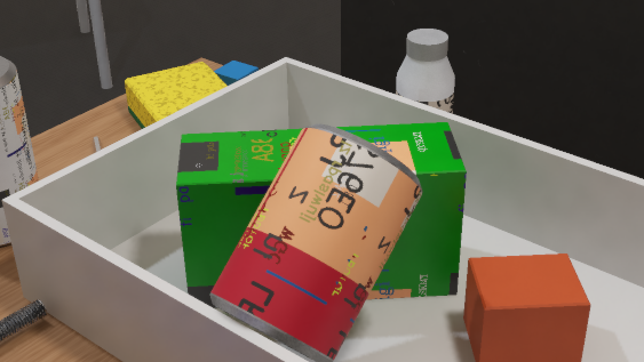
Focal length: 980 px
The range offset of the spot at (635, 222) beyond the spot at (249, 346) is 12.9 cm.
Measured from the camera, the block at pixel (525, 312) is 53.7 cm away.
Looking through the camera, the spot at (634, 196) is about 60.1 cm away.
